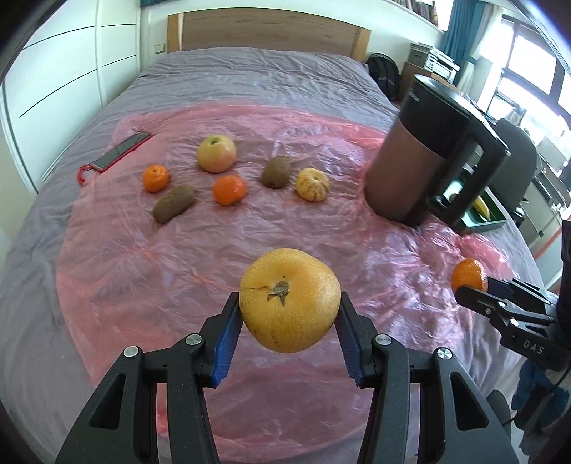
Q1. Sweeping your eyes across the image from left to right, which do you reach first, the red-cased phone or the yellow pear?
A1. The red-cased phone

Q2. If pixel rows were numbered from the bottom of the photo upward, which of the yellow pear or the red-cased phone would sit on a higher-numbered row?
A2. The red-cased phone

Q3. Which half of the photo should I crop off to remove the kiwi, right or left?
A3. Left

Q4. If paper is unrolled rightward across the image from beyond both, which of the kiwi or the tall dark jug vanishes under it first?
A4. The kiwi

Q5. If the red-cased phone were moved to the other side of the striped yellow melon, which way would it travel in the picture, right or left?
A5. Right

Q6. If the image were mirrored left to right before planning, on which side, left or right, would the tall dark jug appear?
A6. Left

